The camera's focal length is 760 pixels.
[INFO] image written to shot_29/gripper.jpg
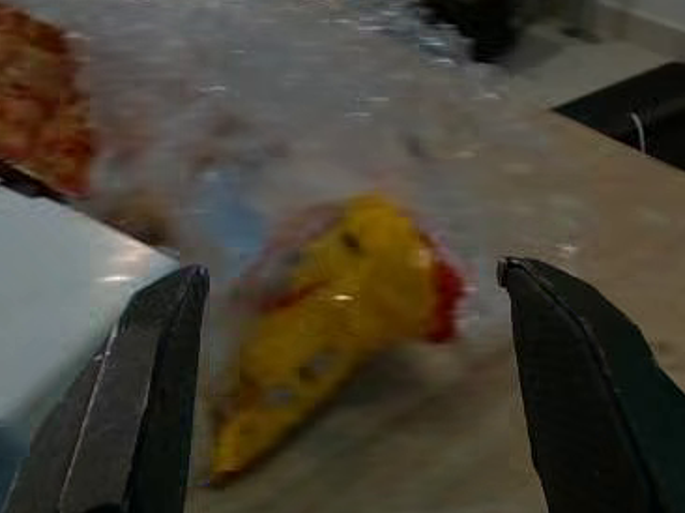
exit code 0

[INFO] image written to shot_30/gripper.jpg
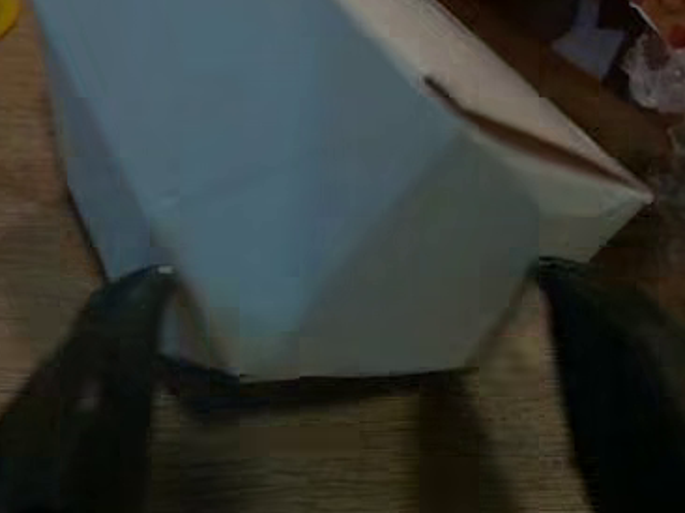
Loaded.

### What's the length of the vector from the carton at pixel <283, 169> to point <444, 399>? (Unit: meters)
0.063 metres

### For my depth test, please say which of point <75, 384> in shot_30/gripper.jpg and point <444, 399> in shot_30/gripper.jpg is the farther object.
Point <444, 399> in shot_30/gripper.jpg

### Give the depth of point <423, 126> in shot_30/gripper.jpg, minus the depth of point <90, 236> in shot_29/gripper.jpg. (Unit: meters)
-0.069 metres

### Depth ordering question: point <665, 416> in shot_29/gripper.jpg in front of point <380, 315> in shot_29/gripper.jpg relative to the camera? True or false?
True

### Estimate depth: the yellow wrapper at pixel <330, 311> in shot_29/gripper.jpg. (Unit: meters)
0.188 metres

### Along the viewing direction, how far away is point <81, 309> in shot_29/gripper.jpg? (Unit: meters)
0.143 metres

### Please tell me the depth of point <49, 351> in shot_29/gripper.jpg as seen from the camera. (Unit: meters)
0.136 metres

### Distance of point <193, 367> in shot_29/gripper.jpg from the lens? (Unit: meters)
0.104 metres

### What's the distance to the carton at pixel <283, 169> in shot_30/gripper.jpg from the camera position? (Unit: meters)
0.099 metres

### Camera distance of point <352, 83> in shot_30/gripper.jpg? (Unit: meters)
0.095 metres

